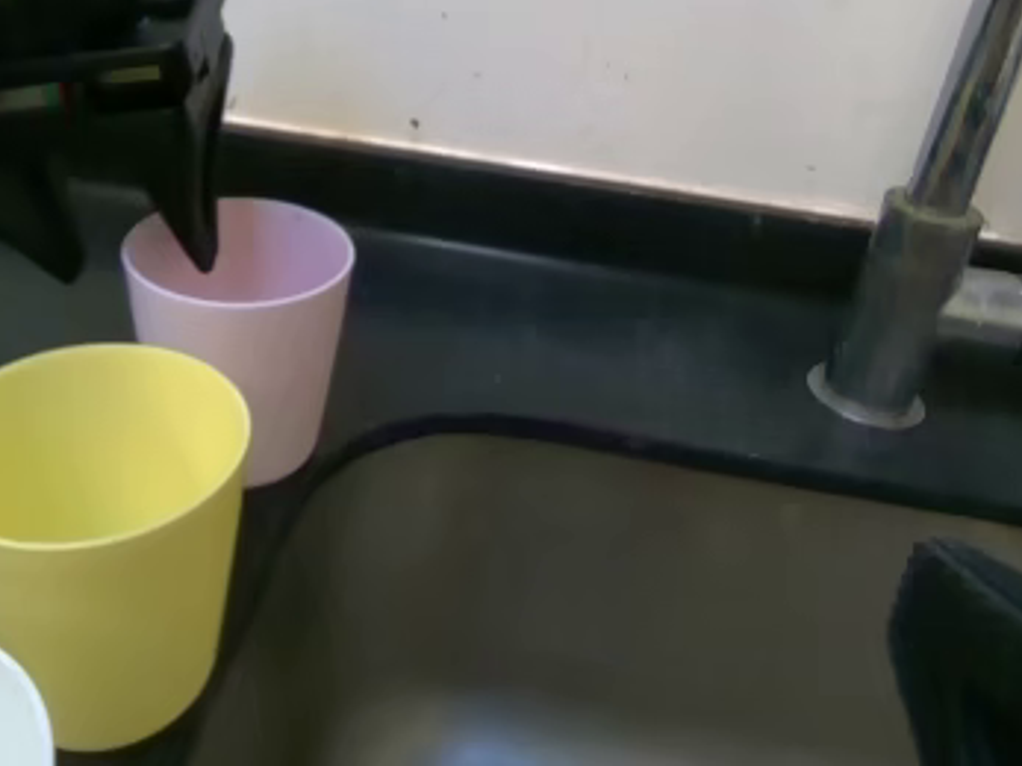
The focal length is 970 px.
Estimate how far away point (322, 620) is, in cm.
30.2
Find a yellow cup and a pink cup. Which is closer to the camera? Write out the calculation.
Yellow cup: pixel (83, 446), depth ≈ 26.2 cm
Pink cup: pixel (248, 313), depth ≈ 29.3 cm
Comparison: 26.2 < 29.3
Answer: yellow cup
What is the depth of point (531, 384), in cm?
40.5
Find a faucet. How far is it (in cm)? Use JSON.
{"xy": [929, 299], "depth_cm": 38.0}
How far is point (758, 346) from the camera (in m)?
0.454
